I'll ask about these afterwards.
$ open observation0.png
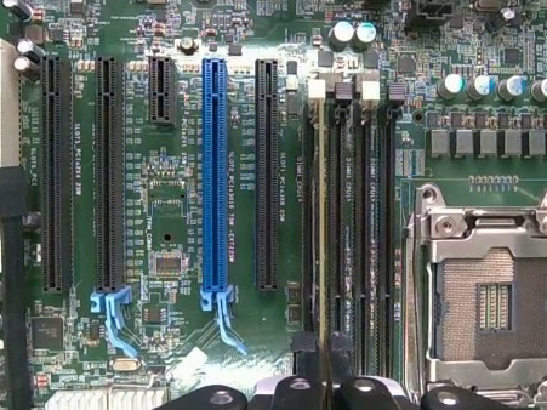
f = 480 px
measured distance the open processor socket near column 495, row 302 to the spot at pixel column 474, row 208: 4.1 cm.
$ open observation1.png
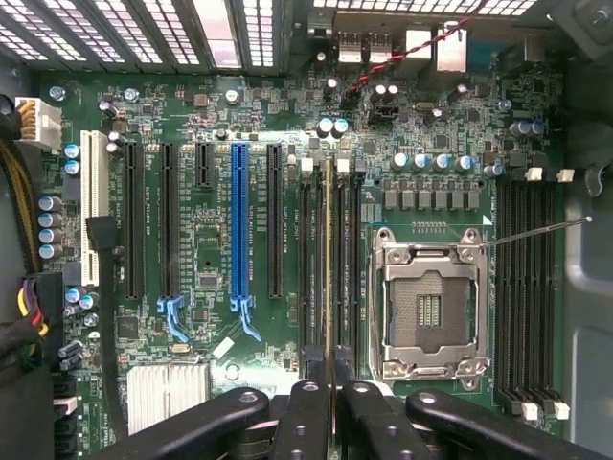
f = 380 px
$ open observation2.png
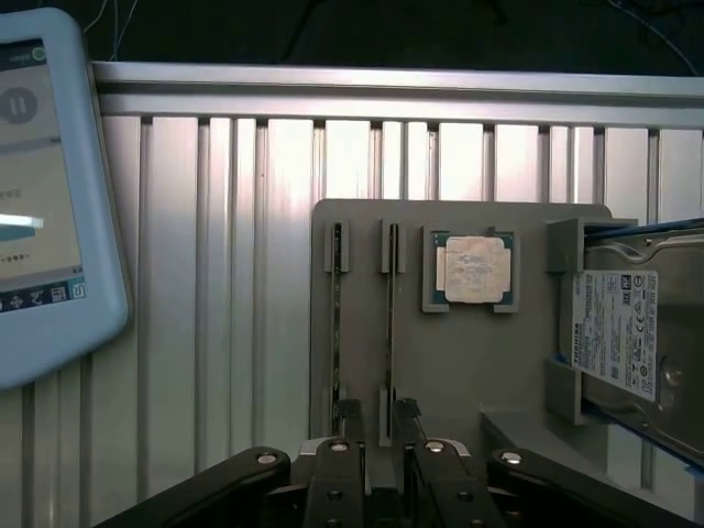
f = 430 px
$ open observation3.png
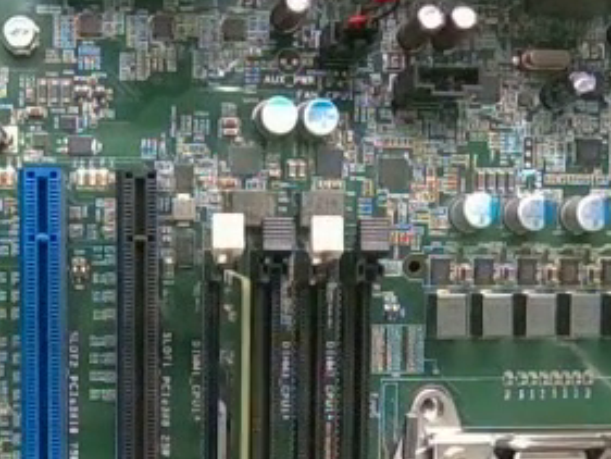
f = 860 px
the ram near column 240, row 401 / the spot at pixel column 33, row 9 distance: 9.7 cm.
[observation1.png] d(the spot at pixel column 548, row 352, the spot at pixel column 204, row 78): 27.3 cm.
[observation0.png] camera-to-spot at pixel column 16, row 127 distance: 18.7 cm.
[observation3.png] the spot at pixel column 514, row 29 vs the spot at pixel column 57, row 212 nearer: The spot at pixel column 57, row 212.
